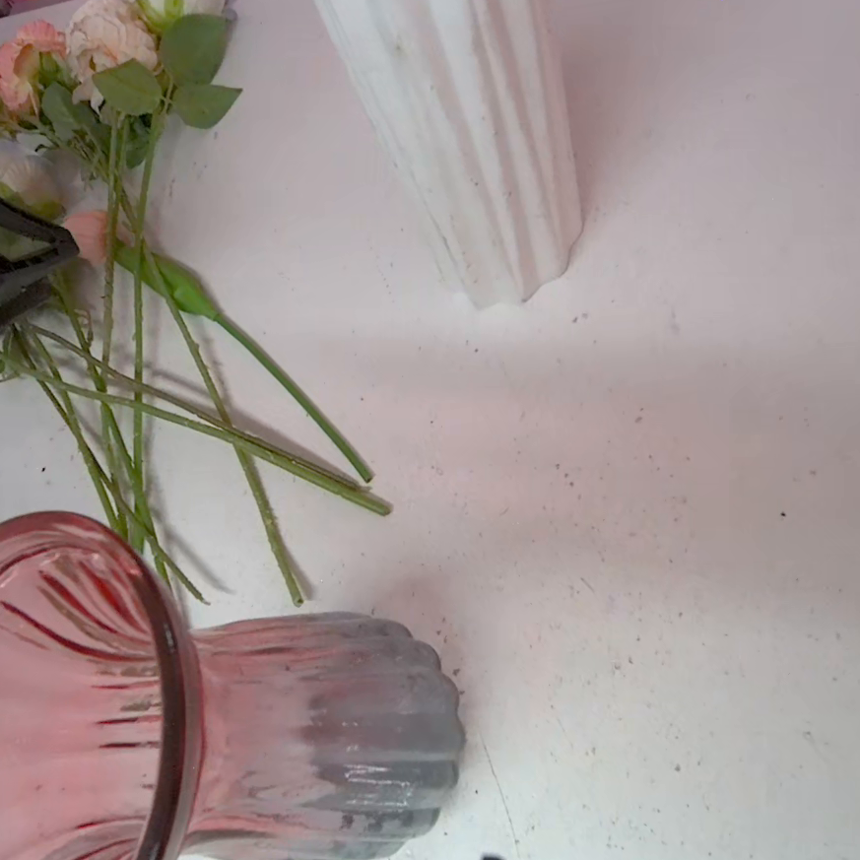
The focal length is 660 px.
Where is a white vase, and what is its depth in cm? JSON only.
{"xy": [430, 1], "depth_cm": 21.4}
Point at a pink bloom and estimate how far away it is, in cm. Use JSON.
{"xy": [35, 42], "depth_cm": 53.8}
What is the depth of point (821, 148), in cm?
32.1
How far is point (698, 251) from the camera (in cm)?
33.2
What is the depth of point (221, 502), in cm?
40.9
